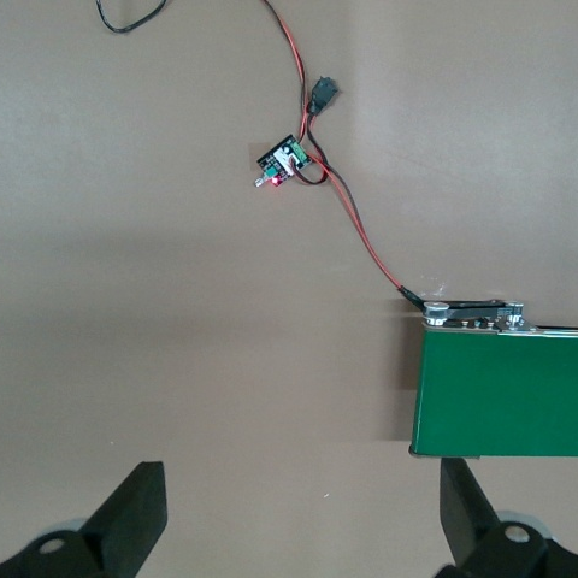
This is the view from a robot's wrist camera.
### Say whether the arm needs to shift left or right to align with the small circuit board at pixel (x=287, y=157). Reply in plain English.
The answer is left.

### How far forward along the tool axis does the small circuit board sit relative to the gripper's fingertips, in millimeters? Reply in plain English.
Around 359 mm forward.

